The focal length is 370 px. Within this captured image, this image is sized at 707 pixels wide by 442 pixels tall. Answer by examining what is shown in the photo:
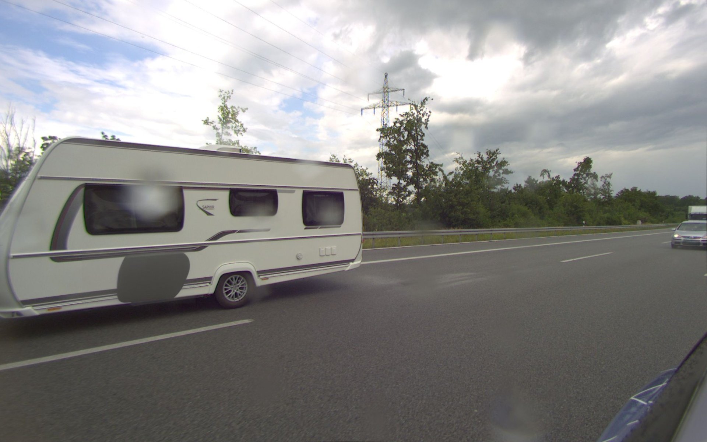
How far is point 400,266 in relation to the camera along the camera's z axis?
429 inches

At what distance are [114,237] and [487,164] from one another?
44332 mm

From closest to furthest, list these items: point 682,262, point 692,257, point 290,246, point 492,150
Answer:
point 290,246 < point 682,262 < point 692,257 < point 492,150

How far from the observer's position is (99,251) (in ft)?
15.7

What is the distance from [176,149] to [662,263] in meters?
14.8

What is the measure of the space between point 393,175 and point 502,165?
16612mm

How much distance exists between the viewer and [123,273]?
496 cm

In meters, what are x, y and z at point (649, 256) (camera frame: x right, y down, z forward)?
(11.58, 1.47, 14.08)

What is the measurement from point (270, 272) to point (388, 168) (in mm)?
26786

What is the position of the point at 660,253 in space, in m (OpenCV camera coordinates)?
(13.17, 1.49, 15.46)

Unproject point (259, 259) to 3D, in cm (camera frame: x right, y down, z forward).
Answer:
(-153, 71, 624)

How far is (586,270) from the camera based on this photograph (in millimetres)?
10192

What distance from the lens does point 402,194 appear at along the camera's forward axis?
34.1 metres

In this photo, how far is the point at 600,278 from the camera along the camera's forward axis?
900cm

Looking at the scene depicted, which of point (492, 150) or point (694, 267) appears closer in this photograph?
point (694, 267)

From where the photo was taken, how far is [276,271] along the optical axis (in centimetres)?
644

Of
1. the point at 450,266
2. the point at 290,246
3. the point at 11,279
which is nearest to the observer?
the point at 11,279

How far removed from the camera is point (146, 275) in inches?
203

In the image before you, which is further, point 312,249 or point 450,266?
point 450,266

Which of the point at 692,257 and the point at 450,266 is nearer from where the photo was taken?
the point at 450,266

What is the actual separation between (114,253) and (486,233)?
29.9 metres

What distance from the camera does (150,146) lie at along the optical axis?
5146 mm

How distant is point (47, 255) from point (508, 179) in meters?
45.0
